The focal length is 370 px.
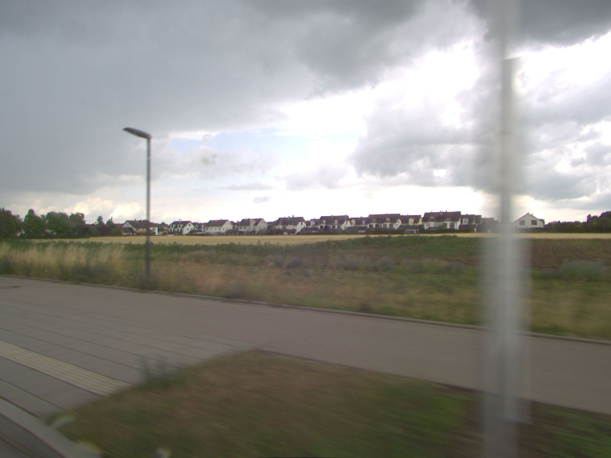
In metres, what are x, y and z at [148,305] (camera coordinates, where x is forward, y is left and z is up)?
(7.78, 3.29, -1.55)

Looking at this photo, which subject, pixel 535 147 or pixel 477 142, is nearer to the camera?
pixel 535 147

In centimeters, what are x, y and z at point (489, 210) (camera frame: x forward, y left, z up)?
(192, -93, 9)

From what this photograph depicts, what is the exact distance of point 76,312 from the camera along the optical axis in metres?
7.02

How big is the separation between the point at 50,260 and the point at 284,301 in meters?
10.6

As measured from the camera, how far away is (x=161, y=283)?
32.9 feet

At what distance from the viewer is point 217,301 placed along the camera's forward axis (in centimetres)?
843

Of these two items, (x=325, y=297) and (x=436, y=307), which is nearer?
(x=436, y=307)

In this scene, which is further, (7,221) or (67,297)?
(7,221)

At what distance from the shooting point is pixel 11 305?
7698 mm

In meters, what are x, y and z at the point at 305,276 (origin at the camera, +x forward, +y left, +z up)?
(15.95, 0.01, -1.96)

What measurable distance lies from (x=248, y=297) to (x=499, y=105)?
23.7 ft

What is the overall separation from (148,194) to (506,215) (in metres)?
9.95

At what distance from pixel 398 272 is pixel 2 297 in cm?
1446

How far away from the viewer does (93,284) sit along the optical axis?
11.5 m

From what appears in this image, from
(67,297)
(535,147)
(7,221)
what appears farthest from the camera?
(7,221)

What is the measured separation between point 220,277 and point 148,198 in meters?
2.94

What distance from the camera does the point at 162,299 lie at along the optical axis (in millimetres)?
8669

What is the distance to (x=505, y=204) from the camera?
191cm

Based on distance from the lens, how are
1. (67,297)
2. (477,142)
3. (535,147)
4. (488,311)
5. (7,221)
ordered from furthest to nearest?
(7,221) > (67,297) > (488,311) > (477,142) > (535,147)

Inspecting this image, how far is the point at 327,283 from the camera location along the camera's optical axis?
12834 mm

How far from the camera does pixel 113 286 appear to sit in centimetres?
1093

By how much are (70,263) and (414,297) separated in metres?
11.6
